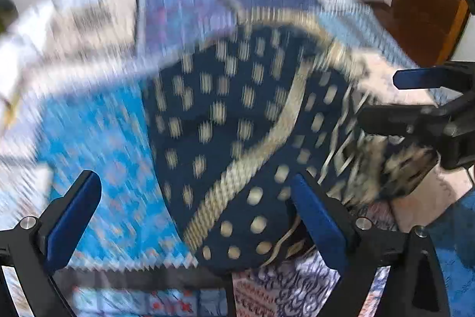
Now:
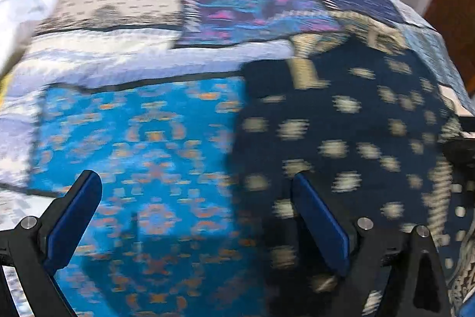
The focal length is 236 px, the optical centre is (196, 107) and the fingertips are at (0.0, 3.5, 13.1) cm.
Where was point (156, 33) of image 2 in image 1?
[117, 54]
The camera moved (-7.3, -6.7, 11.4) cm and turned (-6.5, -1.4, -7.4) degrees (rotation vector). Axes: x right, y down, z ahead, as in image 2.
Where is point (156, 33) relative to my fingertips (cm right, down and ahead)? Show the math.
Same point in image 1: (117, 54)
Lens distortion: too large to triangulate
Estimated depth ≈ 29.7 cm
Right of the camera ≈ -5.3 cm
Down from the camera ≈ -9.8 cm
From the fingertips = (right, down, depth) − fingertips = (-5.3, -9.8, 29.7) − (0.0, 3.5, 13.1) = (-5.3, -13.3, 16.6) cm
Between the fingers? no
